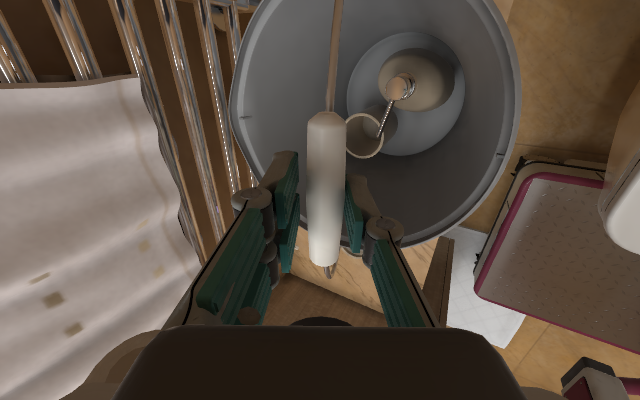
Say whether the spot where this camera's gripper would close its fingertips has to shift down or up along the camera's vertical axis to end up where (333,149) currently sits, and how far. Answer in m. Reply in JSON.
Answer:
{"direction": "up", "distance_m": 0.024}

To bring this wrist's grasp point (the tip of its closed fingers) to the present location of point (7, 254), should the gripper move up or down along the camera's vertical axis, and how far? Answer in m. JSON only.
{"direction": "down", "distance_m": 0.039}

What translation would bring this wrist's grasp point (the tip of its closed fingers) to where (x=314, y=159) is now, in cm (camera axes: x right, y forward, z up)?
(-0.3, -1.8, 2.0)

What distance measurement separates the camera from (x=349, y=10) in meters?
0.284

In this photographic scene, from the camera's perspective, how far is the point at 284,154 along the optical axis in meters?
0.128

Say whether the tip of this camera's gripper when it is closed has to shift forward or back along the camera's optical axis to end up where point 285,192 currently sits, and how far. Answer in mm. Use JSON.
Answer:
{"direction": "back", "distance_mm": 33}

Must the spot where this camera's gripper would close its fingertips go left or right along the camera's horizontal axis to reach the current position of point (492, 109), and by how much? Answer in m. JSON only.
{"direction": "right", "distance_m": 0.153}

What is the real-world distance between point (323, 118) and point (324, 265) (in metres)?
0.084

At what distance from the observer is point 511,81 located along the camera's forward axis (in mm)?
175

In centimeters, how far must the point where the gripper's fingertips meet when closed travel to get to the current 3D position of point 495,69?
17.9

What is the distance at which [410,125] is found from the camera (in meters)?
0.453

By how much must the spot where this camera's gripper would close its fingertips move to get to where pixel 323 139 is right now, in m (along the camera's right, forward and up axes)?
(0.001, -0.024, 0.028)

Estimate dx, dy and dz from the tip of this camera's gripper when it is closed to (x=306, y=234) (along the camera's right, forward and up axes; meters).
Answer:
(-0.039, 0.585, -0.098)

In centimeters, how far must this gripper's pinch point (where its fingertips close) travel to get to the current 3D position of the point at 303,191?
23.0

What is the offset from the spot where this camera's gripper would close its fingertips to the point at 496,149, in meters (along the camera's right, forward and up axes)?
(0.141, 0.066, 0.042)

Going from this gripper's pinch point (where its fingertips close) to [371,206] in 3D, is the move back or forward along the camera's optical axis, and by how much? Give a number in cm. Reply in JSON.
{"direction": "back", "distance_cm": 2.0}

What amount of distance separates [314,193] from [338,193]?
0.039 feet

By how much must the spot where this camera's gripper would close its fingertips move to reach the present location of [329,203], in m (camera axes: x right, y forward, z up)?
(0.005, -0.009, 0.000)

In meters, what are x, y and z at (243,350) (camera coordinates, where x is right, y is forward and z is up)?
(-0.006, 0.020, -0.012)
